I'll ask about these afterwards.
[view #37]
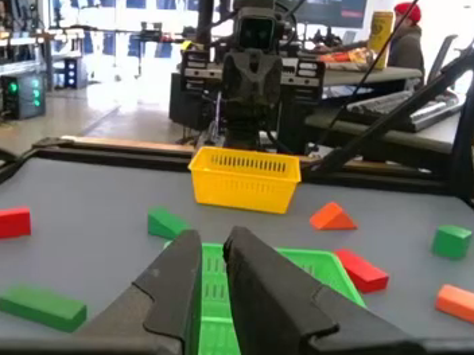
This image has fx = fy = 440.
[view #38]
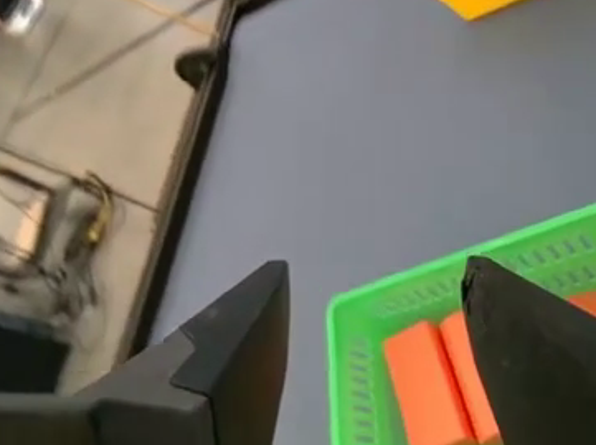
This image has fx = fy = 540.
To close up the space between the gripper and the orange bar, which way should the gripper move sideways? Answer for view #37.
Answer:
right
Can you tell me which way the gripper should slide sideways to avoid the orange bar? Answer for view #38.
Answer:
left
